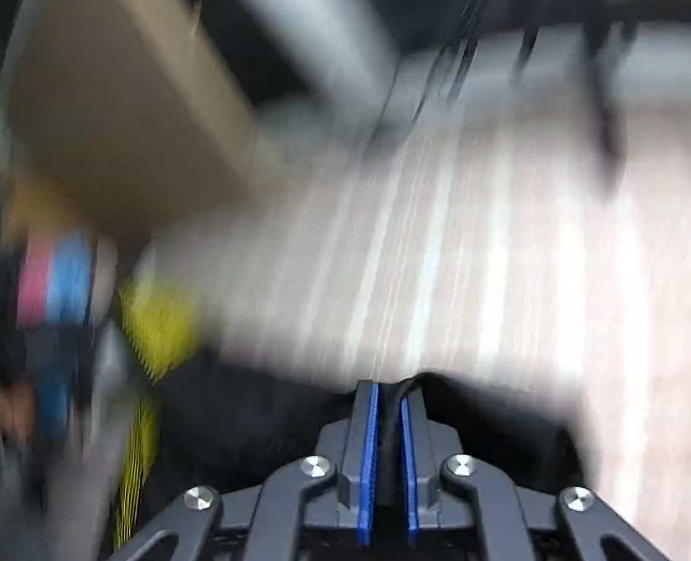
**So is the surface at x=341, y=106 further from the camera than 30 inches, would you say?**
no

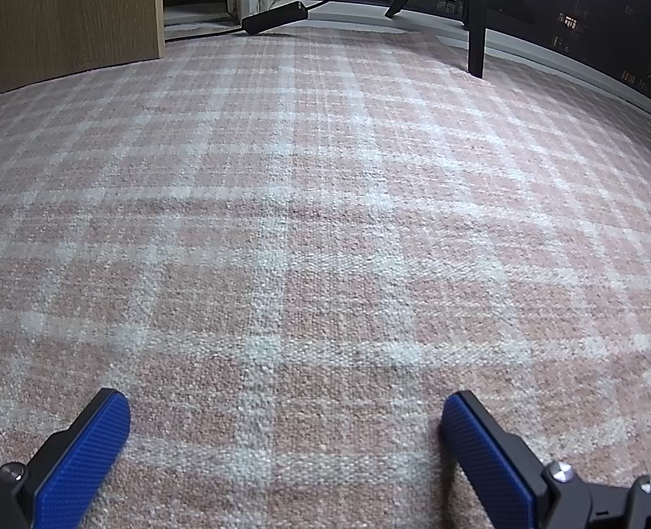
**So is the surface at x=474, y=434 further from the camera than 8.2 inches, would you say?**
no

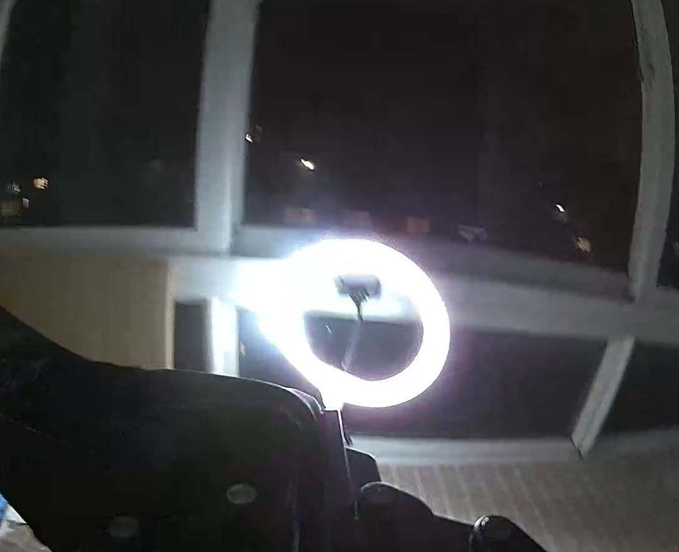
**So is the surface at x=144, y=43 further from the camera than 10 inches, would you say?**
yes

